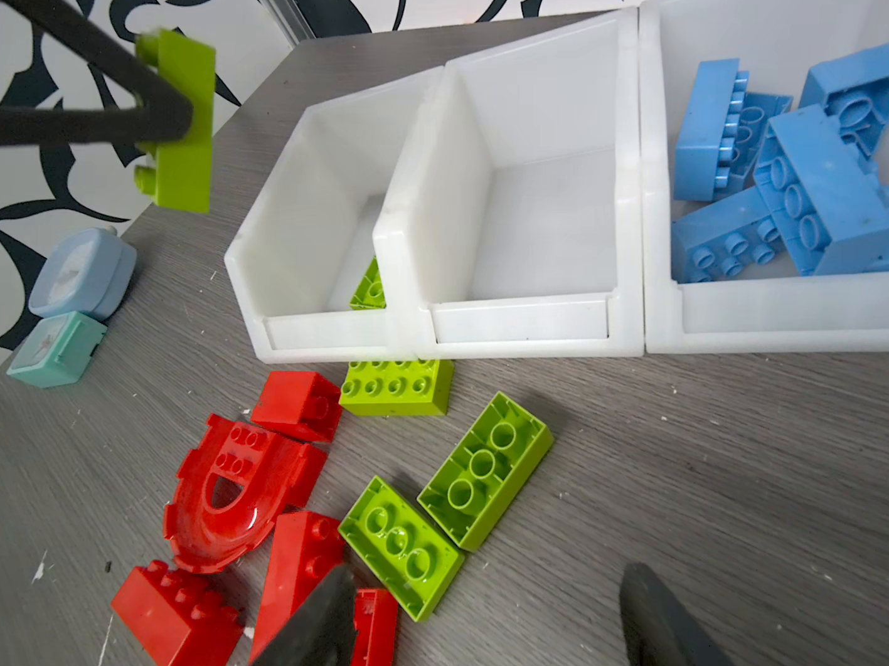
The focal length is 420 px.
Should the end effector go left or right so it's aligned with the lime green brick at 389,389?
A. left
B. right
A.
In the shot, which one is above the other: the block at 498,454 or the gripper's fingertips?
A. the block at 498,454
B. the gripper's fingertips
A.
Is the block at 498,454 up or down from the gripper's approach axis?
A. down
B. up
A.
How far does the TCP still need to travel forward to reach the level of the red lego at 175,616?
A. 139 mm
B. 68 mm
B.
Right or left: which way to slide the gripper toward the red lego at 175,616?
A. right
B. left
B.
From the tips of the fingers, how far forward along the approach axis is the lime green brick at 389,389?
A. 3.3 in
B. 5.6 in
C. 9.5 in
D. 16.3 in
B.
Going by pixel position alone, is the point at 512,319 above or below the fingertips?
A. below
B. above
B.
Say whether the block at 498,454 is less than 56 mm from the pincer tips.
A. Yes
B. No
B.
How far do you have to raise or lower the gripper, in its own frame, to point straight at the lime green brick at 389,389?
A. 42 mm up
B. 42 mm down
B.
